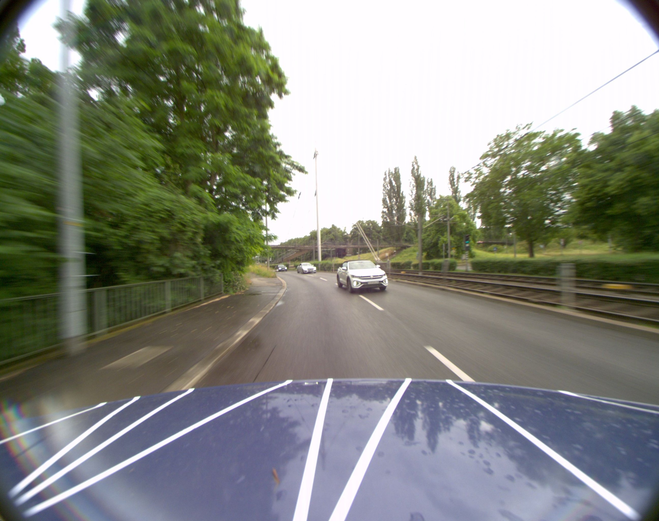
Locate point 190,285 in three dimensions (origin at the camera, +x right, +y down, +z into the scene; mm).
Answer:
(-5373, 869, 8858)

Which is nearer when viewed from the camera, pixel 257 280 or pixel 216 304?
pixel 216 304

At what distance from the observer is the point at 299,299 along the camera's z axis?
10479 millimetres

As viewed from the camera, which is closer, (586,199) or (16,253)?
(16,253)

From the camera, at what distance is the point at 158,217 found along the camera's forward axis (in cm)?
668

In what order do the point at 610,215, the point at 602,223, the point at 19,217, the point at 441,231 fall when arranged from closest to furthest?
the point at 19,217
the point at 610,215
the point at 602,223
the point at 441,231

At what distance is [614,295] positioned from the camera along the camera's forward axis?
7.40m

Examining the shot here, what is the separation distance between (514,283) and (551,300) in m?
5.57

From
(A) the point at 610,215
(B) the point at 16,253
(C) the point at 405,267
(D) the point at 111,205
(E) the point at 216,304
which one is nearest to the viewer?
(B) the point at 16,253

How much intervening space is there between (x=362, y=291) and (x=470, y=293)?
4.75m

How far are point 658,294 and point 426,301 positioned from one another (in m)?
8.30

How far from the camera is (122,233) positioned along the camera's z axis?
631 centimetres

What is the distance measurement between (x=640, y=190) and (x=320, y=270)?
30281 mm

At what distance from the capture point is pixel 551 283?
12299 millimetres

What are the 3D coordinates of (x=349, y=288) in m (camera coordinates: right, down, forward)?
(0.93, 1.24, 11.46)

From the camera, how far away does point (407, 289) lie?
11633 mm

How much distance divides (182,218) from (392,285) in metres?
10.7

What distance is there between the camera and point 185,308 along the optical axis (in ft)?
25.6

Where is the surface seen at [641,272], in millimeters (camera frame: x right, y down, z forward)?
(12898, 377, 9601)

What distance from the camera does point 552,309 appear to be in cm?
664

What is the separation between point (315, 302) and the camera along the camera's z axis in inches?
372

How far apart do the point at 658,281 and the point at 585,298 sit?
5.60m
